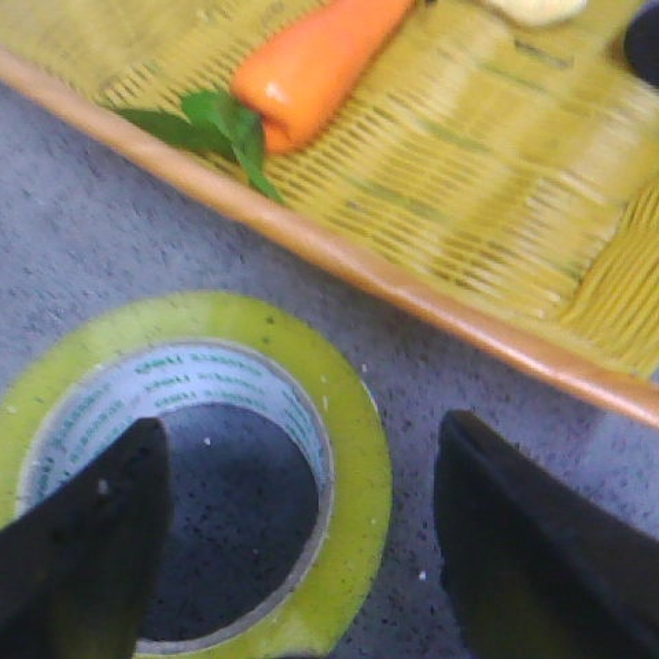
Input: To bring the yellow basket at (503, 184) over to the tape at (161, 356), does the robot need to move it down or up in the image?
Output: down
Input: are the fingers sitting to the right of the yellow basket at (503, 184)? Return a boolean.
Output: false
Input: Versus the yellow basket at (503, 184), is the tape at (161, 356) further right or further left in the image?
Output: left
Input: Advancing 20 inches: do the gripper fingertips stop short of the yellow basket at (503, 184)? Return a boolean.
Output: false
